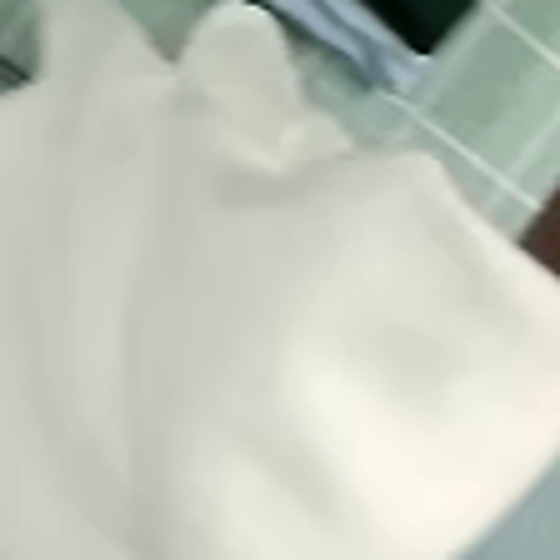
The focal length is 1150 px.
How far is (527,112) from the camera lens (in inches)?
21.07

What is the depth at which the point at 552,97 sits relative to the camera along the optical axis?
1.765 ft

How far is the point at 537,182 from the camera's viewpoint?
53.8cm

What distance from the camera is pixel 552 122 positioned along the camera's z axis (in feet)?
1.768

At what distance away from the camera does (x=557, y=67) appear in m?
0.538

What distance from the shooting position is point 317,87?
505 millimetres

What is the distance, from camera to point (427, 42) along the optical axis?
514mm

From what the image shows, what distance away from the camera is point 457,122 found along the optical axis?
1.725ft

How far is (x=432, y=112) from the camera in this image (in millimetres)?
522
